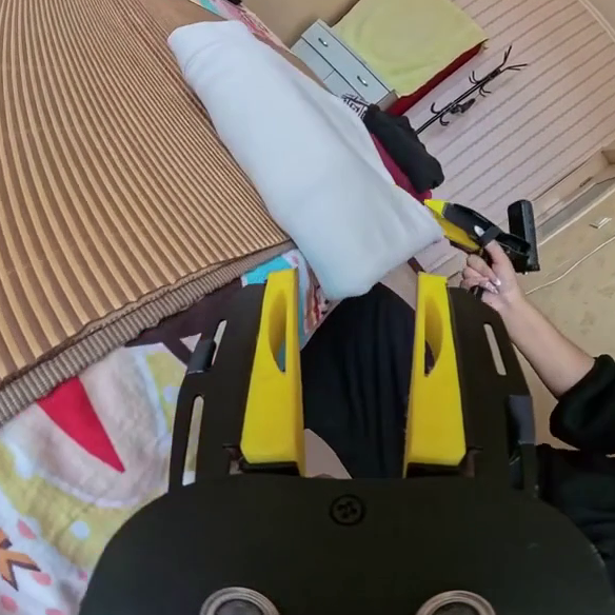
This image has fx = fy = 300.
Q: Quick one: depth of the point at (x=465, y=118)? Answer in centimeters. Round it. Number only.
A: 190
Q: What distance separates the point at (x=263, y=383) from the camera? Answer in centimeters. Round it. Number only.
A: 8
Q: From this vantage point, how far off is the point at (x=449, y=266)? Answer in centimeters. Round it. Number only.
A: 243
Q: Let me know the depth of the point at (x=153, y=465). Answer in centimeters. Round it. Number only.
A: 10
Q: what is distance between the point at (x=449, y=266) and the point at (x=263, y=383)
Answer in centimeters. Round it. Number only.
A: 269
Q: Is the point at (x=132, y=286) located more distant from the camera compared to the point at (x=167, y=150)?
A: nope
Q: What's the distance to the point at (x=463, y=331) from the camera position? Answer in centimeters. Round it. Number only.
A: 9
